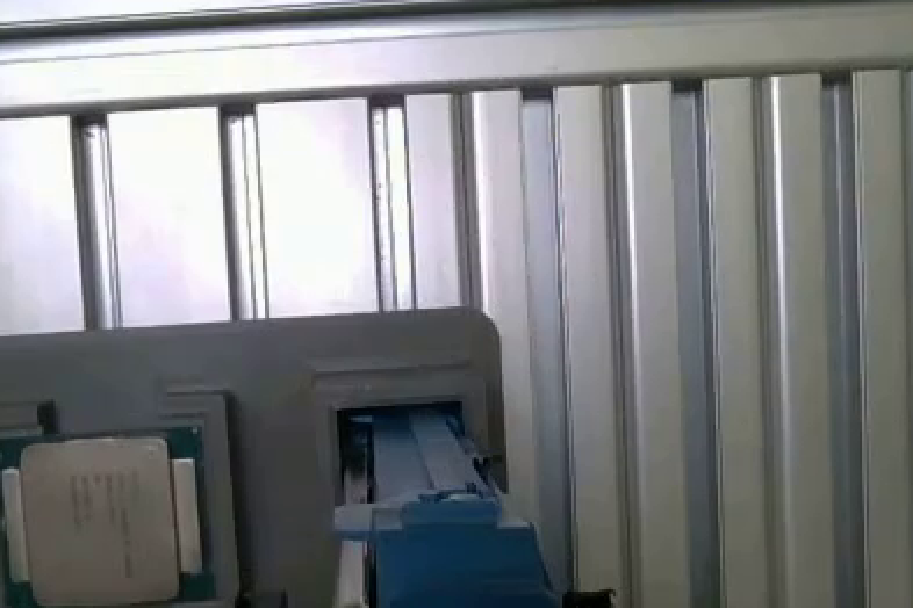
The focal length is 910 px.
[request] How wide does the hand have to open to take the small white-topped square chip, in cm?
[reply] 3.7 cm
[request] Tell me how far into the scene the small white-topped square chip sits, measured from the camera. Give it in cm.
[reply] 22.3 cm
